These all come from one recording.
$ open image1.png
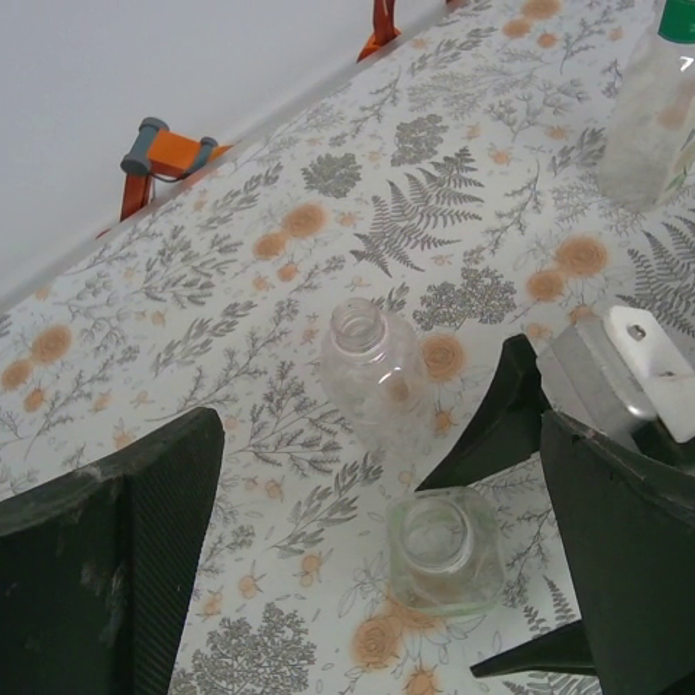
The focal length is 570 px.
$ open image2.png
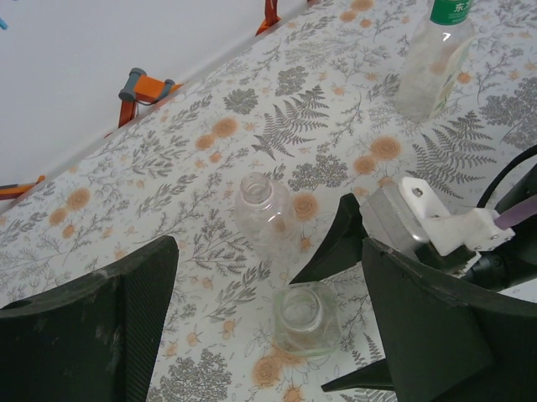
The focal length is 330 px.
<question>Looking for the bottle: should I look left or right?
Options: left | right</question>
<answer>right</answer>
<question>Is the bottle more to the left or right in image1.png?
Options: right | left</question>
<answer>right</answer>
